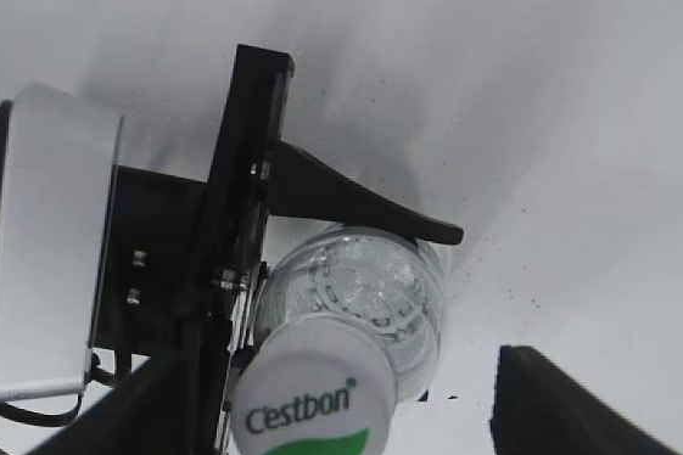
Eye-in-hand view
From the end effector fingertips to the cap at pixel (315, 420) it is 1 centimetre.
